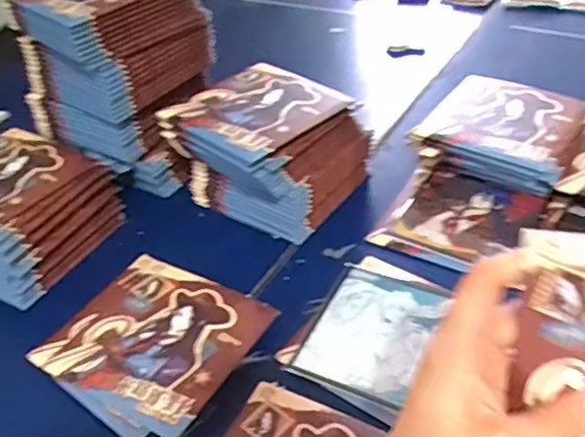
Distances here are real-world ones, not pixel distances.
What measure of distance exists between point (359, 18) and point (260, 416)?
2.169 ft

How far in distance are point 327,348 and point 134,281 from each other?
0.164m

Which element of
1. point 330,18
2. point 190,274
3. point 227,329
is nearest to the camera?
point 227,329

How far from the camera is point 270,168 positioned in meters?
0.464

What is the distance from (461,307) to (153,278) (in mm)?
274

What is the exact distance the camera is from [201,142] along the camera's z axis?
0.500 metres

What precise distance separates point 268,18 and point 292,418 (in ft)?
2.300

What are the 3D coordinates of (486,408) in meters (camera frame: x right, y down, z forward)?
(0.084, 0.082, 0.266)

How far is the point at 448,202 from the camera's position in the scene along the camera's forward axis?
533 millimetres

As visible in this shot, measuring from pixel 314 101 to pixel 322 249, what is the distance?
121 millimetres

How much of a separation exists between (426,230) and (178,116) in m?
0.223

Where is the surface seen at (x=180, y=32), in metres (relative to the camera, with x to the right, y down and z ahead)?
(-0.095, -0.158, 0.524)

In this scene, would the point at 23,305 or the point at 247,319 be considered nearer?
the point at 247,319

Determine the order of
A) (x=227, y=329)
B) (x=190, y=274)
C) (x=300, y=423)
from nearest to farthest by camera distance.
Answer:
(x=300, y=423), (x=227, y=329), (x=190, y=274)

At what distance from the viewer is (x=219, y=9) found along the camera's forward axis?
97.6 cm

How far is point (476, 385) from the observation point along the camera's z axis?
267 mm

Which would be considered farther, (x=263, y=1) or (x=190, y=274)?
(x=263, y=1)

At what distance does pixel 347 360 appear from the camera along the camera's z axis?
41.6cm

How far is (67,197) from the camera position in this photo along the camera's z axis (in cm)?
50.0

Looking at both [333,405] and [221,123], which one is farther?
[221,123]

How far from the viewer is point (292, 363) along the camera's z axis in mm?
419

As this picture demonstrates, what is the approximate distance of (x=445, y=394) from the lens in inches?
10.42

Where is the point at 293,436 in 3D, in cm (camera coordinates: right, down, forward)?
(0.1, 13.3, 37.7)
